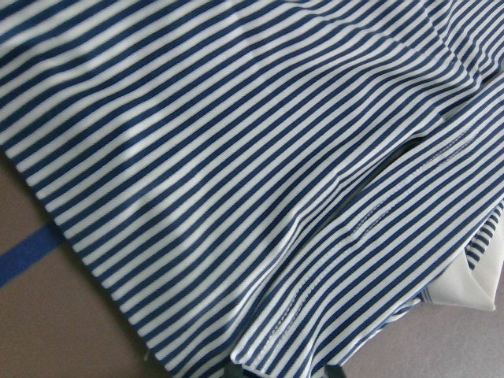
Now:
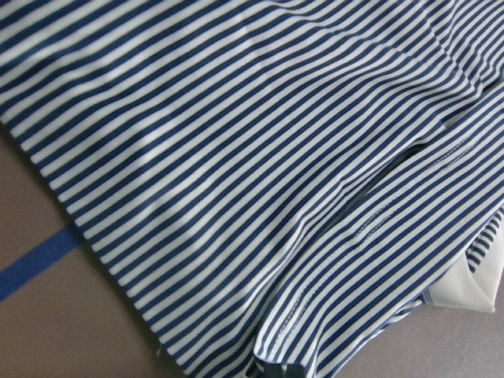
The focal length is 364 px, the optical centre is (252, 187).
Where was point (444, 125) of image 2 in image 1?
[443, 118]
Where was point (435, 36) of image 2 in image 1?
[433, 26]
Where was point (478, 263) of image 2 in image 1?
[477, 260]
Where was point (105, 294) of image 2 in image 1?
[88, 297]
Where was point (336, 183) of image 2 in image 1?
[332, 179]
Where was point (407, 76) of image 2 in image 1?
[405, 67]
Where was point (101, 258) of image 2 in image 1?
[84, 259]
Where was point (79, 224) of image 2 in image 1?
[58, 222]
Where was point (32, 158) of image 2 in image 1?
[7, 153]
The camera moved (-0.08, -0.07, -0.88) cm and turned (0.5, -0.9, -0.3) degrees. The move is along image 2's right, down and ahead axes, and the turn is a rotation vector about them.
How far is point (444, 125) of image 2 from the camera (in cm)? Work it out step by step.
Match in image 1: (443, 118)
Lens distortion: small
Without the rotation = (443, 118) rotated by (-0.5, 0.9, 0.3) degrees = (450, 122)
Disparity in x = 450 - 444 = 6 px, too small to triangulate
Depth: about 23.2 cm
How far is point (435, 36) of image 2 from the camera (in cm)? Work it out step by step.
Match in image 1: (433, 26)
Lens distortion: small
Without the rotation = (433, 26) rotated by (-0.5, 0.9, 0.3) degrees = (440, 29)
Disparity in y = 29 - 36 = -7 px, too small to triangulate
Depth: about 23.5 cm
